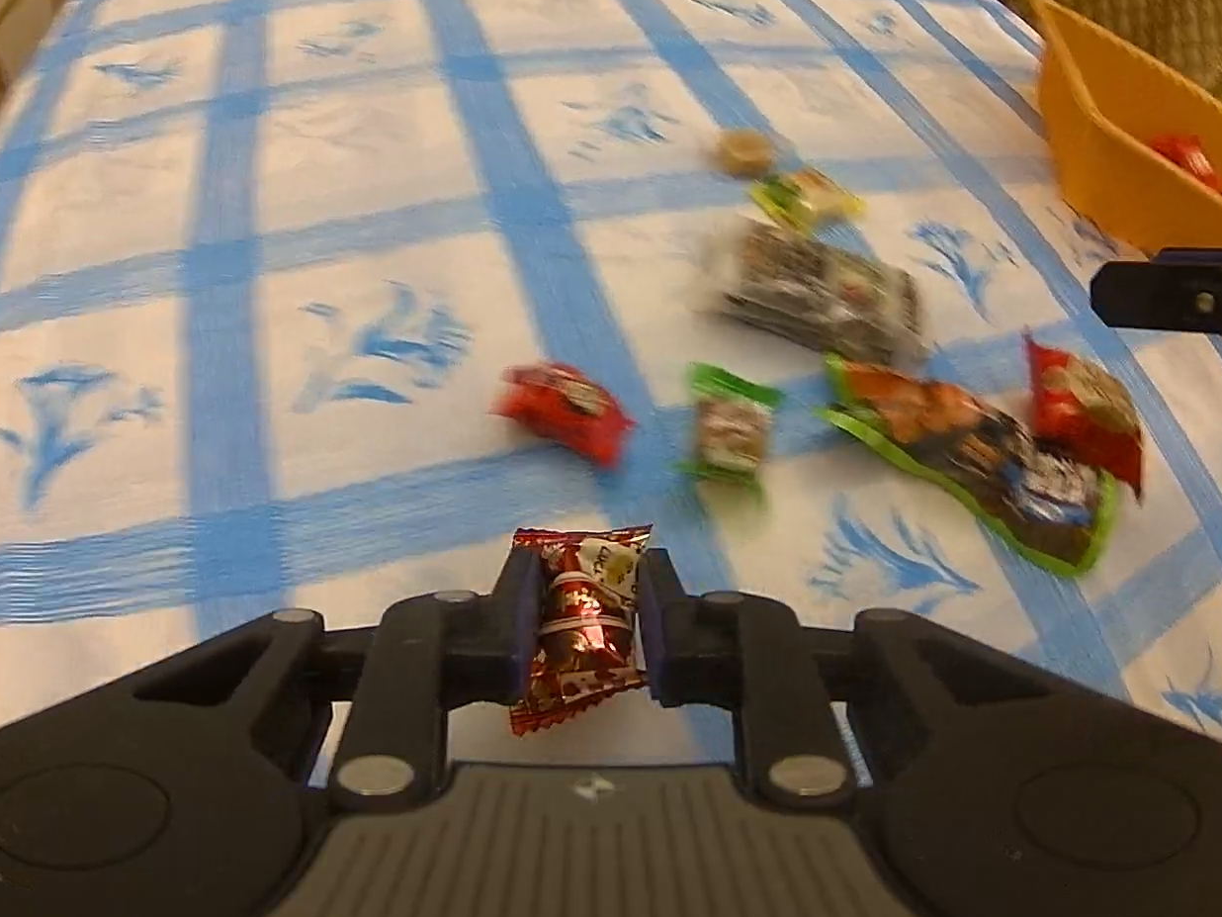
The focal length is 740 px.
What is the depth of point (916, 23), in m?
0.46
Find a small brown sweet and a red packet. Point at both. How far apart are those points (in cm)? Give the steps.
Small brown sweet: pixel (745, 151), depth: about 29.9 cm
Red packet: pixel (563, 412), depth: about 20.2 cm
Offset across the image: about 12.9 cm
Depth offset = 29.9 - 20.2 = 9.7 cm
Total distance = sqrt(offset across the image^2 + depth offset^2) = sqrt(12.9^2 + 9.7^2) = 16.1 cm
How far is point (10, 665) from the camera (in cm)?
14.8
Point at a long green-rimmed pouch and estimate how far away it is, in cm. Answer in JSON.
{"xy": [973, 466], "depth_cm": 20.8}
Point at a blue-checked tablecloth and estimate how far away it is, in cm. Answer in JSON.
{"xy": [375, 174], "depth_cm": 27.7}
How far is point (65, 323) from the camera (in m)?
0.22
